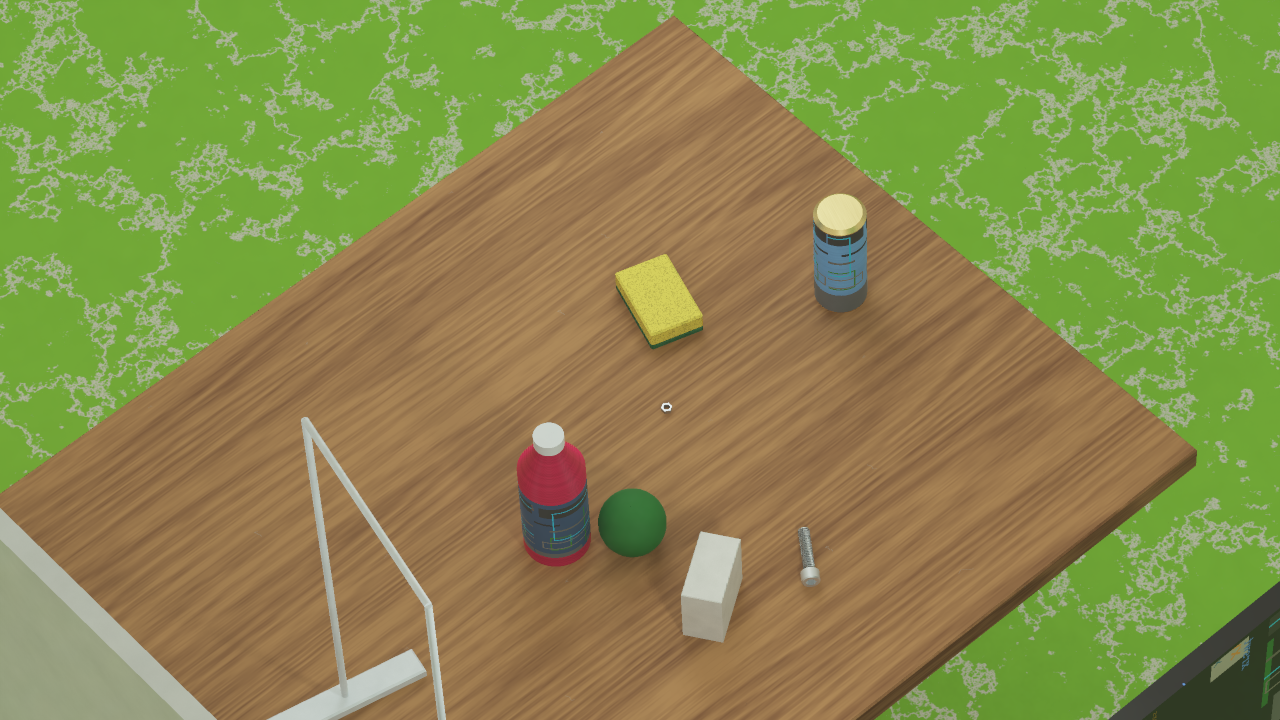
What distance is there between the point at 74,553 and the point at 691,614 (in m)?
0.614

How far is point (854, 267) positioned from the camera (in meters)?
5.439

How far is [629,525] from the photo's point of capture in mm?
5281

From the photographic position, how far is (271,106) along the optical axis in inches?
260.76

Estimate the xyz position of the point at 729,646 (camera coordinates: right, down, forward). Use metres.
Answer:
(0.086, 0.275, 5.265)

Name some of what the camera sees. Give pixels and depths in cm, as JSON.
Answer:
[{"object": "can", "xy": [840, 253], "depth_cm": 541.5}, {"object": "ball", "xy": [632, 522], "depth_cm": 528.1}]

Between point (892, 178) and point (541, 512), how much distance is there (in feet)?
4.509

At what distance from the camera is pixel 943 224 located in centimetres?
647.9

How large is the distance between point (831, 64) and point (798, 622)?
4.872 feet

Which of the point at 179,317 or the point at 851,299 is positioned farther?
the point at 179,317

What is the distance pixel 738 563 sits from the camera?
5.269 m

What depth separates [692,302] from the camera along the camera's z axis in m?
5.481

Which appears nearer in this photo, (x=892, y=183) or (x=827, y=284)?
(x=827, y=284)

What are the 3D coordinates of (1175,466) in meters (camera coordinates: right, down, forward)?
(0.524, 0.104, 5.373)

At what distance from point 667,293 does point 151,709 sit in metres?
1.035

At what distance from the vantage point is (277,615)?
5.305 metres

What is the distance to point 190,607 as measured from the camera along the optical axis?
17.436ft

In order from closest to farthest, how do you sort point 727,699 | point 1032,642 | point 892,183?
point 727,699
point 1032,642
point 892,183
